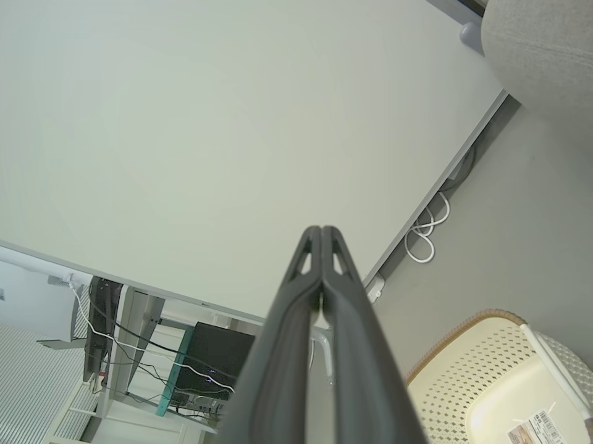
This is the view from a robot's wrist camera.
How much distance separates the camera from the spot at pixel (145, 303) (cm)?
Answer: 121.0
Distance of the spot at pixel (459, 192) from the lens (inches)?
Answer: 30.6
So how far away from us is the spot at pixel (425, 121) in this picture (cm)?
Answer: 68.2
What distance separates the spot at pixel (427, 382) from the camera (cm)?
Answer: 50.9
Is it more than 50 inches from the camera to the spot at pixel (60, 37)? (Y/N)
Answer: N
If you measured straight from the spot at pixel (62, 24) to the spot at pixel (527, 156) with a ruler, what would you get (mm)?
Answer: 981
